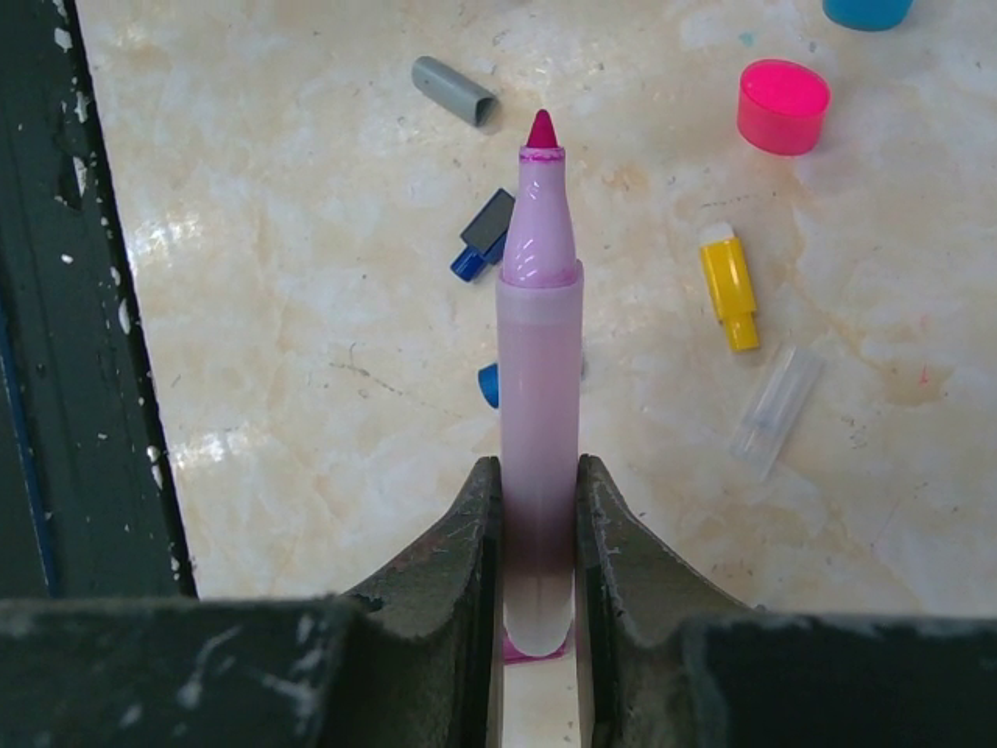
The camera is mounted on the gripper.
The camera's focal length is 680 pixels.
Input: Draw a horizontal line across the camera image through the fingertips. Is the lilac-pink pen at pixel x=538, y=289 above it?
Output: Yes.
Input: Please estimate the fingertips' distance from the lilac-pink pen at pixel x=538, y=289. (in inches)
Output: 2.2 inches.
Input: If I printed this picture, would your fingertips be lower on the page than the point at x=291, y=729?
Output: No.
